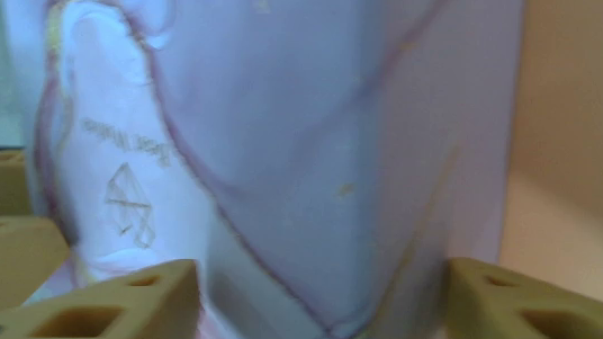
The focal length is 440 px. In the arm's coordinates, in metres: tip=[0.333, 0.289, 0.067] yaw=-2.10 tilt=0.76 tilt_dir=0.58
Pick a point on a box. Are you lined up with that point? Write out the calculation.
Box: at (300, 100)
Going straight down, the gripper lands at: (322, 279)
Offset right in the picture ≈ 0.004 m
Offset up in the picture ≈ 0.038 m
Picture right, in the arm's axes = (cos(yaw), sin(yaw)) = (cos(-2.10), sin(-2.10)) = (-0.505, -0.863)
Picture up, in the arm's axes = (-sin(yaw), cos(yaw)) = (0.863, -0.505)
Move = offset right × picture right + offset up × picture up = 0.004 × (-0.505, -0.863) + 0.038 × (0.863, -0.505) = (0.031, -0.023) m
New position = tip + move = (0.333, 0.289) + (0.031, -0.023) = (0.364, 0.266) m
Distance to move = √(0.031² + (-0.023)²) = 0.039 m
Lined up (within 0.02 m)? 0.039 ≥ 0.02, so no
